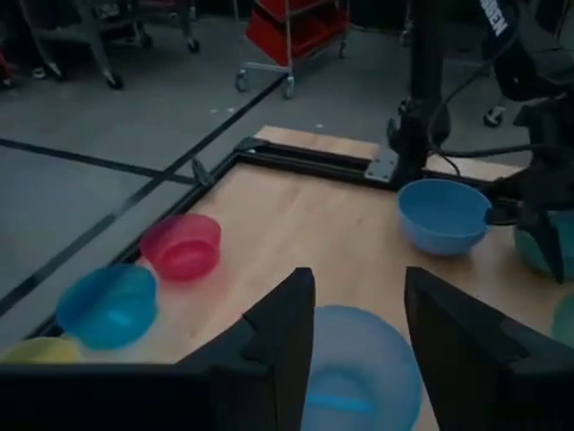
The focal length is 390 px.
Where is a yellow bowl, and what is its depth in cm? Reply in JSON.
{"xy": [38, 351], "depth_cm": 43.6}
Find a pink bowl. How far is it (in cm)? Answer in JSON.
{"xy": [182, 240], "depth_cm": 61.7}
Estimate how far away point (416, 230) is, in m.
0.58
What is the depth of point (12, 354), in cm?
42.8
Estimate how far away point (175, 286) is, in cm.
56.6
